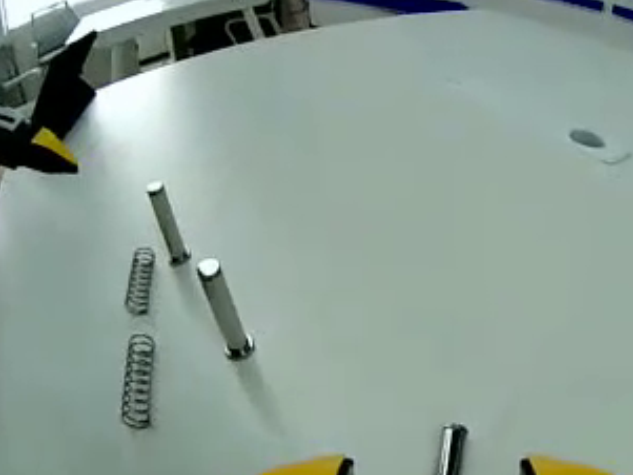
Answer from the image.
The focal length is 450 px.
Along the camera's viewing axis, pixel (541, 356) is 19.8cm out.
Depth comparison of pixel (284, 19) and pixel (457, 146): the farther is pixel (284, 19).
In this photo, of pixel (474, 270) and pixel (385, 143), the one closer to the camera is pixel (474, 270).
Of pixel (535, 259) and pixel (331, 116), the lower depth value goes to pixel (535, 259).
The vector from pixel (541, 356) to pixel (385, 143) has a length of 25.6cm.
